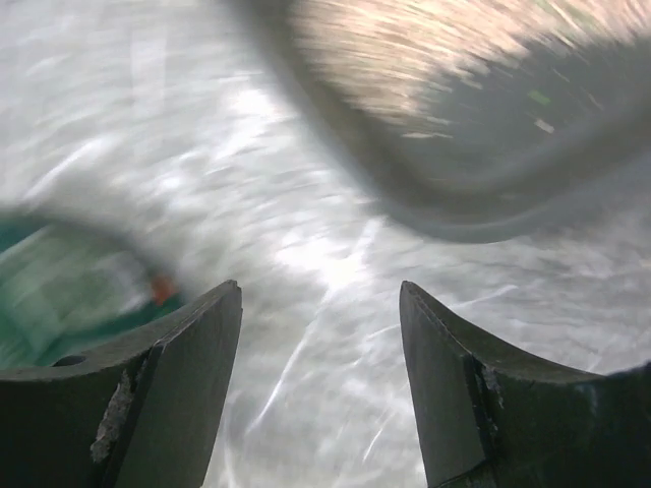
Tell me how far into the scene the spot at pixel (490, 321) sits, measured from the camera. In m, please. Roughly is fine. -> 0.23 metres.
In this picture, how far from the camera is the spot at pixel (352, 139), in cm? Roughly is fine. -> 24 centimetres.
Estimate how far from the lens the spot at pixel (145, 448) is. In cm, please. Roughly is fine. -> 8 centimetres.
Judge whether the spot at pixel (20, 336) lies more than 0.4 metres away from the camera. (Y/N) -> N.
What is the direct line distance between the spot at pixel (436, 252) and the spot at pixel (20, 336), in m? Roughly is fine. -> 0.23 metres.
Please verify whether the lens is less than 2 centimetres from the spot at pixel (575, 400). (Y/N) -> N.
